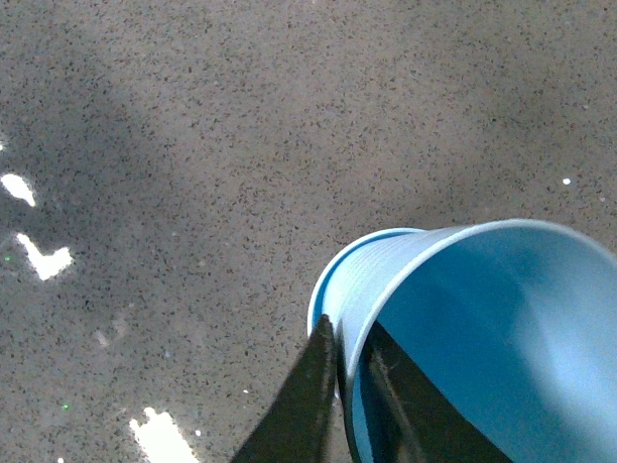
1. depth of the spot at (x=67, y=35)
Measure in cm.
27.4 centimetres.
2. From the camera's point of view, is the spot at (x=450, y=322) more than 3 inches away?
Yes.
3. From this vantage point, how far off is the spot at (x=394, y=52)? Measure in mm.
268 millimetres.
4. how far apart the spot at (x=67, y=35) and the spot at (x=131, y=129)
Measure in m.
0.085 metres.
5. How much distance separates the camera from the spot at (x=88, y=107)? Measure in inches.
10.4 inches.
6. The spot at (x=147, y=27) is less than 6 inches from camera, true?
No.
